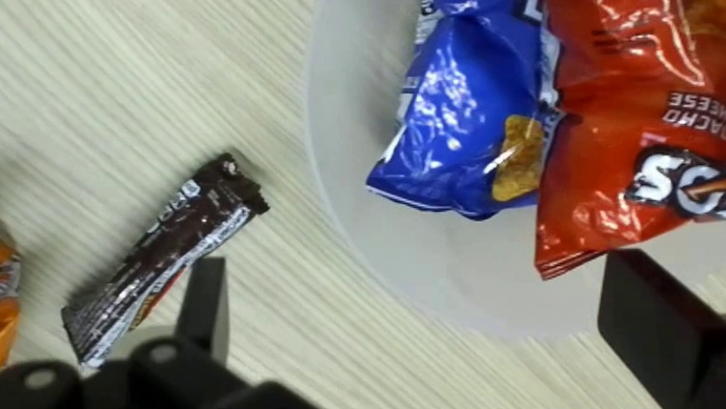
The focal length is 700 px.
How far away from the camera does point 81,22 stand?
0.307 m

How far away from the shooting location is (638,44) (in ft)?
0.768

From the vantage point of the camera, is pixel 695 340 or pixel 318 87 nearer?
pixel 695 340

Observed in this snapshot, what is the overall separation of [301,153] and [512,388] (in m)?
0.189

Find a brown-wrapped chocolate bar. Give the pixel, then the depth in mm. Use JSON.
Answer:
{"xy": [165, 248], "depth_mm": 327}

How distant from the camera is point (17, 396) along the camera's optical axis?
98 mm

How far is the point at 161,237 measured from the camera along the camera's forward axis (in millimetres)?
330

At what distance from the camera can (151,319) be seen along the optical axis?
361mm

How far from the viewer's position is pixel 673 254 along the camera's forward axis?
1.168 feet

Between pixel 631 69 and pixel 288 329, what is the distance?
0.220 meters

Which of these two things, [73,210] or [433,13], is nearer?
[433,13]

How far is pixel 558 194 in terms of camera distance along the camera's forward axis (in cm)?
25.1

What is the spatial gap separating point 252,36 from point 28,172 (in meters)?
0.127

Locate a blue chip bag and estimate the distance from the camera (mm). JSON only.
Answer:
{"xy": [479, 87], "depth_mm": 279}

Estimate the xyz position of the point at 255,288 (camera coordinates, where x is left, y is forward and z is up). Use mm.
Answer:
(57, 366, -45)

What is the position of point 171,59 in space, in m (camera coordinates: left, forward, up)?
(0.090, 0.320, 0.068)

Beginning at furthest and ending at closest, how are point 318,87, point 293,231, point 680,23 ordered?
point 293,231
point 318,87
point 680,23

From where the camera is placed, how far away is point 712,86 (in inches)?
9.09

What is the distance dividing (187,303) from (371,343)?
268 millimetres
